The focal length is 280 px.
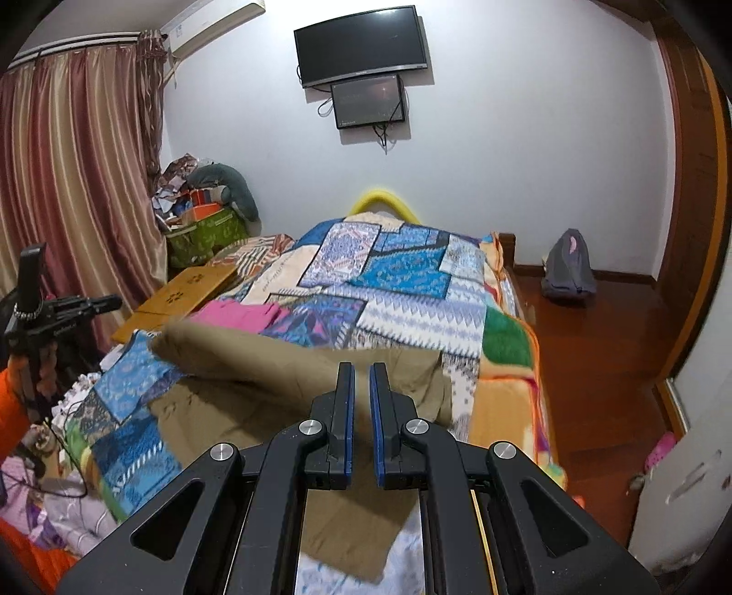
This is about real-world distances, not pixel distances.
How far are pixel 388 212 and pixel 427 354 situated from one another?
1.370 meters

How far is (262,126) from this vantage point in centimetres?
151.8

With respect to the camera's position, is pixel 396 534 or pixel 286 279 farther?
pixel 286 279

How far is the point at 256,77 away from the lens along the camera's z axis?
1.319 meters

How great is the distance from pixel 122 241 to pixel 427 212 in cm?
200.0

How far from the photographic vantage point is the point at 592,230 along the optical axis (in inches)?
50.72

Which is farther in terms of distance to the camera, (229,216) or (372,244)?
(229,216)

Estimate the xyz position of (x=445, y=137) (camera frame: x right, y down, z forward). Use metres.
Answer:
(0.483, -0.918, 1.313)

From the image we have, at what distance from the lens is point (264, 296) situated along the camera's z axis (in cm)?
76.7

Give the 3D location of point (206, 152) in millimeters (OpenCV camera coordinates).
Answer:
(-1149, -1142, 1695)

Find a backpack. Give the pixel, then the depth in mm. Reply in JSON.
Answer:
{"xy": [570, 266], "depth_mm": 1214}

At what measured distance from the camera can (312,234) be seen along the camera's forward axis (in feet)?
3.148

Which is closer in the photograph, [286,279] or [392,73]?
[286,279]

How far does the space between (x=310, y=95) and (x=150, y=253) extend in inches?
58.56

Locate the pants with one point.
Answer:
(284, 389)

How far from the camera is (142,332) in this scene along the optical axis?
527 mm

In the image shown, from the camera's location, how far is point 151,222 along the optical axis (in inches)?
61.19

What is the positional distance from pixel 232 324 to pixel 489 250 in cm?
82.5

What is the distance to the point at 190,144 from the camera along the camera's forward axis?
1.677 metres
